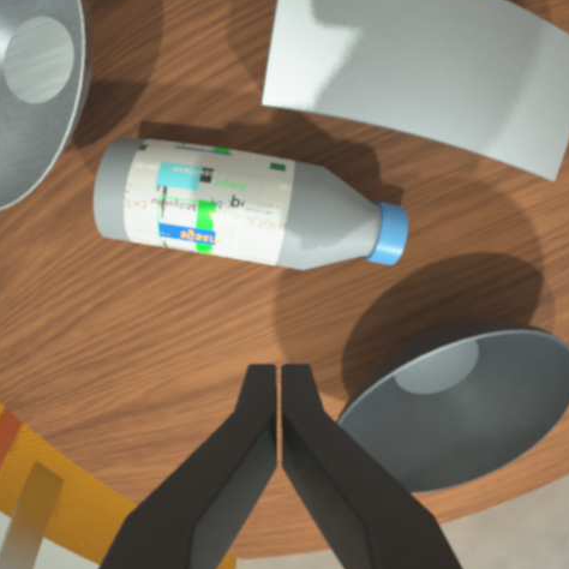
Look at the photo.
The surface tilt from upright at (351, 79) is 90 deg.
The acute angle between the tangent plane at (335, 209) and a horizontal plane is 43 deg.
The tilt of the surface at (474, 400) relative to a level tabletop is 44 deg.
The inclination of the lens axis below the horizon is 57 deg.
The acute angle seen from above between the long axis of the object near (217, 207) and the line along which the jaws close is 11 deg.
